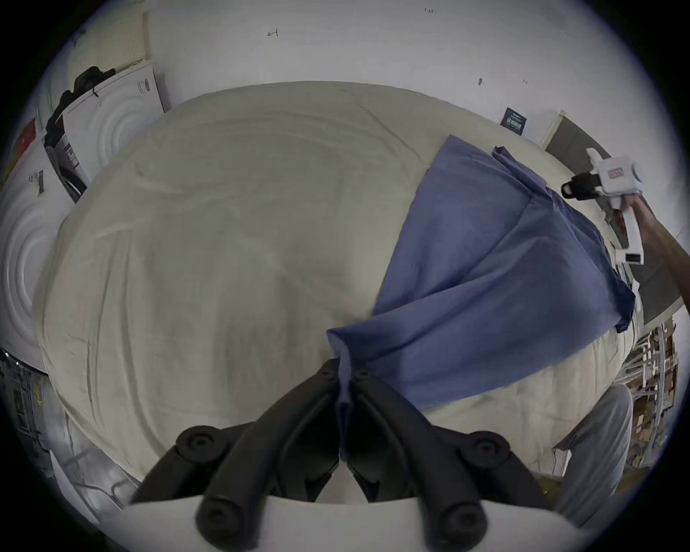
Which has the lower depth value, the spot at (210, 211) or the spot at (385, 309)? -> the spot at (385, 309)
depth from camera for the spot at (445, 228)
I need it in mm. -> around 168 mm
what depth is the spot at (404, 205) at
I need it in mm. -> around 180 mm
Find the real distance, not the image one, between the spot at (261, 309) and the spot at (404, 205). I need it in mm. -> around 152 mm
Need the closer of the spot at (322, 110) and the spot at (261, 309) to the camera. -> the spot at (261, 309)
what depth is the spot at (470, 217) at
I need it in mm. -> around 180 mm
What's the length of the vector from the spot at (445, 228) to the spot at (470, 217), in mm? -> around 44 mm
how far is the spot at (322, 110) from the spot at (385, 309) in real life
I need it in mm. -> around 386 mm
